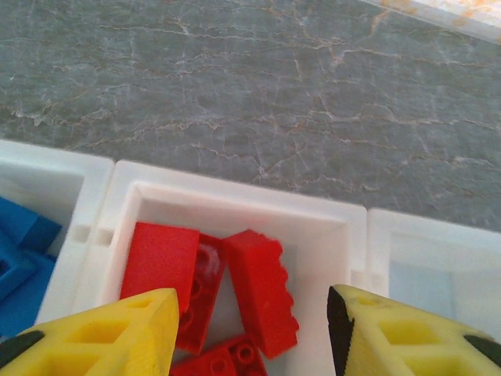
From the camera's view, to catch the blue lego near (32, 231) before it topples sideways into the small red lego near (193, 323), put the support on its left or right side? Right.
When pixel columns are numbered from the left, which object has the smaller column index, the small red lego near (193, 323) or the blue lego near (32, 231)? The blue lego.
